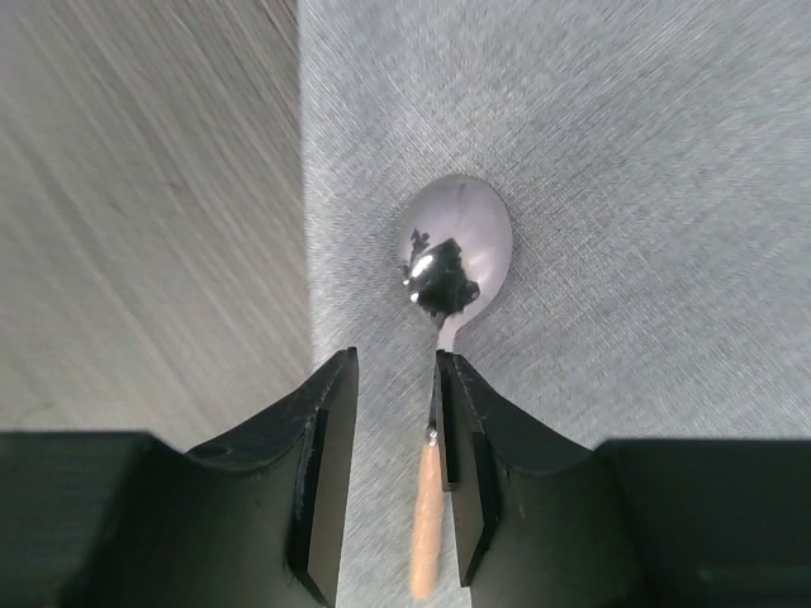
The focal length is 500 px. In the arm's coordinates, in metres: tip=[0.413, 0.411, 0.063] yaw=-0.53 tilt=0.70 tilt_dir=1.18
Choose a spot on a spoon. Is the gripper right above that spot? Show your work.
Spoon: at (454, 252)
Where the gripper would land: (409, 337)
Offset right in the picture: about 0.016 m
Offset up in the picture: about 0.032 m
Picture right, in the arm's axes = (cos(yaw), sin(yaw)) = (cos(-0.53), sin(-0.53)) = (0.863, -0.506)
Picture up, in the arm's axes = (-sin(yaw), cos(yaw)) = (0.506, 0.863)
Move = offset right * picture right + offset up * picture up = 0.016 * (0.863, -0.506) + 0.032 * (0.506, 0.863) = (0.030, 0.020) m
Target = tip + move = (0.413, 0.411) + (0.030, 0.020) = (0.443, 0.431) m
Length of the move = sqrt(0.030^2 + 0.020^2) = 0.036 m
Lined up (within 0.02 m)? 0.036 >= 0.02, so no
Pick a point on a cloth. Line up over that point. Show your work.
Cloth: at (638, 129)
Where the gripper would land: (409, 337)
Offset right in the picture: about 0.072 m
Offset up in the picture: about 0.072 m
Picture right, in the arm's axes = (cos(yaw), sin(yaw)) = (cos(-0.53), sin(-0.53)) = (0.863, -0.506)
Picture up, in the arm's axes = (-sin(yaw), cos(yaw)) = (0.506, 0.863)
Move = offset right * picture right + offset up * picture up = 0.072 * (0.863, -0.506) + 0.072 * (0.506, 0.863) = (0.099, 0.026) m
Target = tip + move = (0.413, 0.411) + (0.099, 0.026) = (0.512, 0.437) m
Length of the move = sqrt(0.099^2 + 0.026^2) = 0.102 m
Already lined up (within 0.02 m)? 0.102 >= 0.02, so no
